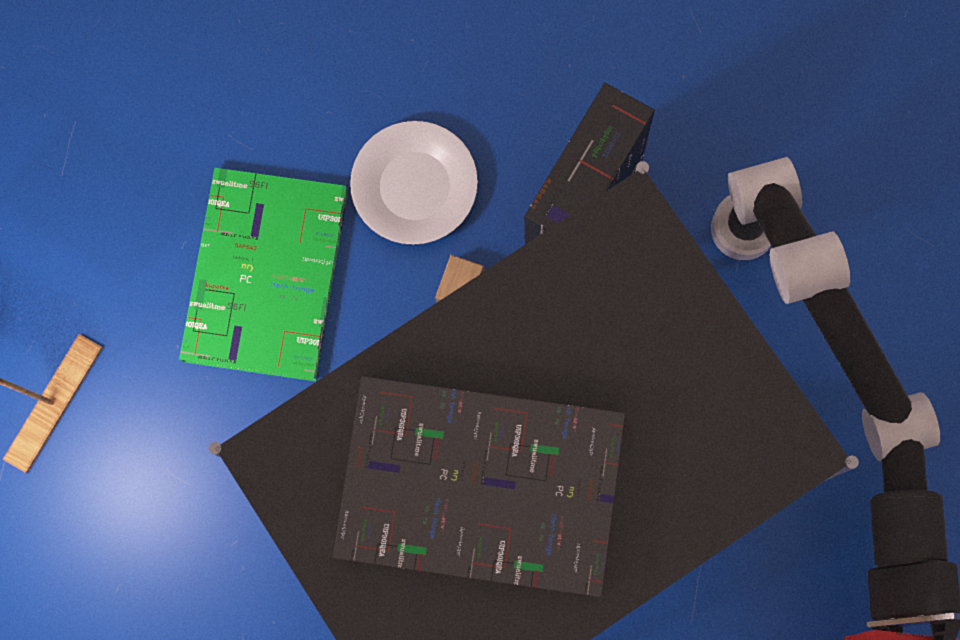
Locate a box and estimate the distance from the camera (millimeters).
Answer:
(592,158), 1558 millimeters

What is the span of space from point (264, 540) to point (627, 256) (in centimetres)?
67.0

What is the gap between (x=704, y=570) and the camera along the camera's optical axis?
1.70 meters

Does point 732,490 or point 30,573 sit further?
point 30,573

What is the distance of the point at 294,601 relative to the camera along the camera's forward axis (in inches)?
67.13

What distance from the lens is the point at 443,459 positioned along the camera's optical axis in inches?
46.47

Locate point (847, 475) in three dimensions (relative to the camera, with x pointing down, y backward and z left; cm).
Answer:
(16.9, -170.9, -39.9)

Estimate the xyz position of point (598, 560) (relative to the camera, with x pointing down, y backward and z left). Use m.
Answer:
(0.177, -1.163, -0.087)

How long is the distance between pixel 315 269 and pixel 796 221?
21.28 inches

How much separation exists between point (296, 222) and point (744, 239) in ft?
1.62

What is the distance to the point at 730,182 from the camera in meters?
1.60

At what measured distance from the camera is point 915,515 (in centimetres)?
151.6

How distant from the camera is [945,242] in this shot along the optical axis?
1751 millimetres

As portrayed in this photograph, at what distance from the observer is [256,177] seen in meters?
1.77

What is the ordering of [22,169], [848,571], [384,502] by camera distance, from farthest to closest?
[22,169] → [848,571] → [384,502]

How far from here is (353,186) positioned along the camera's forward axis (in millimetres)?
1765

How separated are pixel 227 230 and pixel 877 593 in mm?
795

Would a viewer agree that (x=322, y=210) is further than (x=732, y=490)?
Yes
